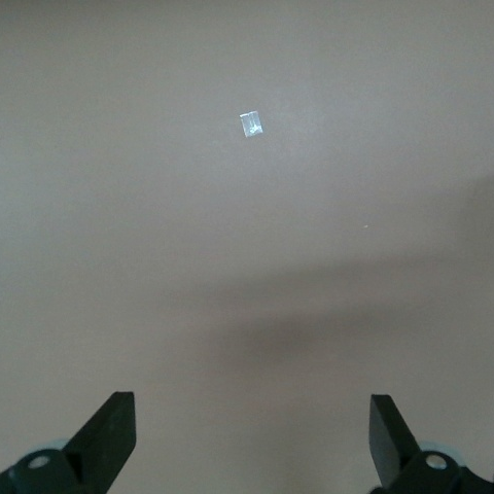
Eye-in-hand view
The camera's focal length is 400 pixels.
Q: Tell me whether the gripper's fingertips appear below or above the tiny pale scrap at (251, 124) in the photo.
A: Below.
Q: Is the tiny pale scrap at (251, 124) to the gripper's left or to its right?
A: Left.
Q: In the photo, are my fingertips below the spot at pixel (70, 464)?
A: No.
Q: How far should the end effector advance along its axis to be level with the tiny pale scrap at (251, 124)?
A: 38.7 cm.
